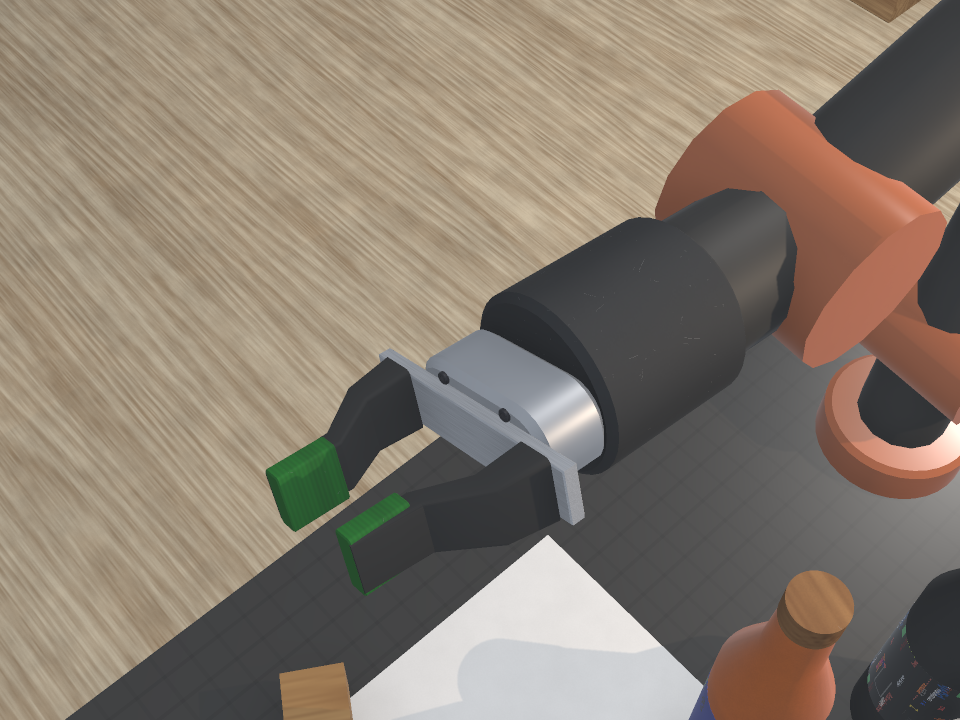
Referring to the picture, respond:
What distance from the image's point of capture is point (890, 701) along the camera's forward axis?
0.67m

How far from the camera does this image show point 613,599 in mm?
773

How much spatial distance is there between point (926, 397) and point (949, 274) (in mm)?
86

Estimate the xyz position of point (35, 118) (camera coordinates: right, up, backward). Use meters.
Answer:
(-0.737, 0.400, -1.986)

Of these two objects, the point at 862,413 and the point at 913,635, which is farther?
the point at 862,413

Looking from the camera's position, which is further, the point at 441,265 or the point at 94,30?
the point at 94,30

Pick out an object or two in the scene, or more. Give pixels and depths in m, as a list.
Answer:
- bottle (781, 657): 0.547 m

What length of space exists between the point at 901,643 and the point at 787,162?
1.032ft

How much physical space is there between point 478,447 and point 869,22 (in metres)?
1.98

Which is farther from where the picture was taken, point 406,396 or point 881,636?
point 881,636

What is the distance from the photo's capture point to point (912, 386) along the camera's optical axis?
2.431 feet

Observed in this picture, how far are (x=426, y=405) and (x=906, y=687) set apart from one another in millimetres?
371

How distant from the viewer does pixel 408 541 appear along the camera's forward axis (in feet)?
1.23

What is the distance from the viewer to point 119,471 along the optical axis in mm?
1596

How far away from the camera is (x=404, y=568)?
0.38m

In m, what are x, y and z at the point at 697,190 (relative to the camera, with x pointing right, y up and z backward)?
(0.086, 0.067, -0.476)

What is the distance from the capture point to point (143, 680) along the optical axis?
29.11 inches

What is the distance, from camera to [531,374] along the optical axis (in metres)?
0.41
